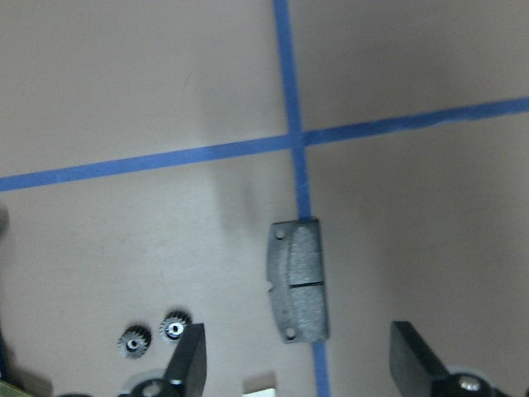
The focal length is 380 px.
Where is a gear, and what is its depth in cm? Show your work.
Position in the image: (135, 341)
Edges: (123, 356), (145, 328)
Span in pixels = sqrt((145 - 123)**2 + (356 - 328)**2) = 36 px
Actual span ~ 2.5 cm
Distance = focal length * actual span / span in pixels = 380 * 2.5 / 36 = 26.4 cm
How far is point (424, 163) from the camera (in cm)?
26.9
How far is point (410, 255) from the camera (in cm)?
27.6
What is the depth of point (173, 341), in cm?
28.1
